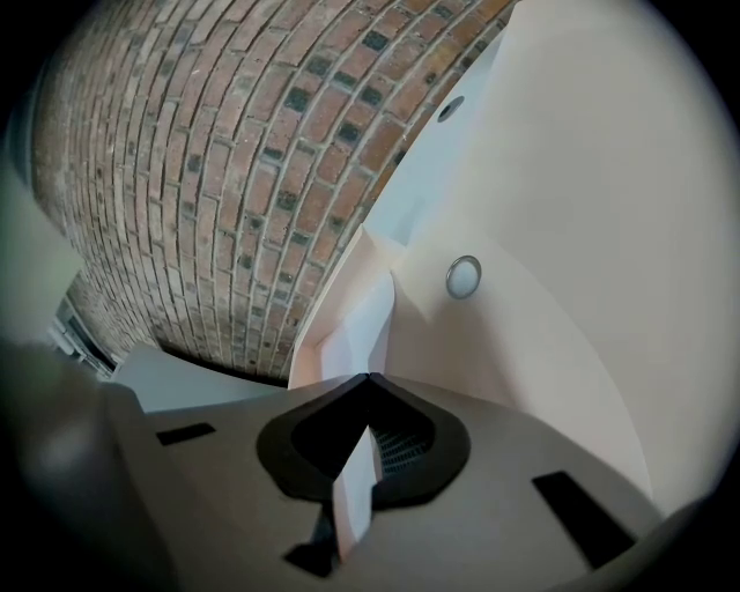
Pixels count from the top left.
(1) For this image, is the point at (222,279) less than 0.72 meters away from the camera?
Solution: Yes.
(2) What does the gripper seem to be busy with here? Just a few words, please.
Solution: Gripping a thin, pale edge
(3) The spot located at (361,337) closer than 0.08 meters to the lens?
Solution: No.
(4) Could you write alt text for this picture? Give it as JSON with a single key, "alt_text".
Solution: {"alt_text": "Fisheye view from a gripper closing around a thin pale edge, with pale panels bearing round metal-rimmed fittings on the right and a brick wall on the left."}
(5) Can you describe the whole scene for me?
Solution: This is a tilted, round fisheye view with dark corners. A red-brown brick wall with some dark bricks curves across the upper left, while smooth pale surfaces with round metal-rimmed fittings fill the right. At the bottom, a grey and black gripper reaches in around a thin, pale edge.
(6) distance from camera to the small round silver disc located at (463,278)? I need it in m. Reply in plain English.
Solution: The distance between the lens and the small round silver disc located at (463,278) is 0.109 meters.
